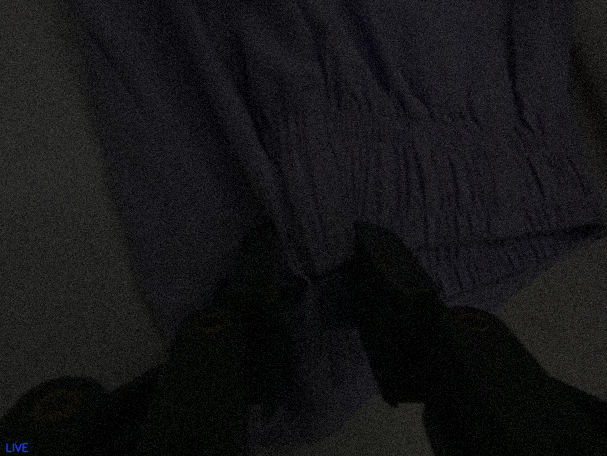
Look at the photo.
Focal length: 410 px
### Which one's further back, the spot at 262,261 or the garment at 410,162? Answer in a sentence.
Looking at the spot at 262,261 and the garment at 410,162, the one further back is the garment at 410,162.

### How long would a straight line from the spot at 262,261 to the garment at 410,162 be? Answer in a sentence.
A straight line from the spot at 262,261 to the garment at 410,162 would be 77 millimeters long.

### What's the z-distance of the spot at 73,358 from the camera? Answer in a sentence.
Seen from the camera, the spot at 73,358 lies at a depth of 85 millimeters.

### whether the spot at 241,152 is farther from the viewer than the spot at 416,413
no

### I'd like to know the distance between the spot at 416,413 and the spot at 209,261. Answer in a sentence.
As the crow flies, the spot at 416,413 to the spot at 209,261 is 84 millimeters.

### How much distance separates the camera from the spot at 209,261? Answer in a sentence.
The depth of the spot at 209,261 is 90 millimeters.

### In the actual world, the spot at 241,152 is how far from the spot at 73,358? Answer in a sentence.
The distance from the spot at 241,152 to the spot at 73,358 is 58 millimeters.

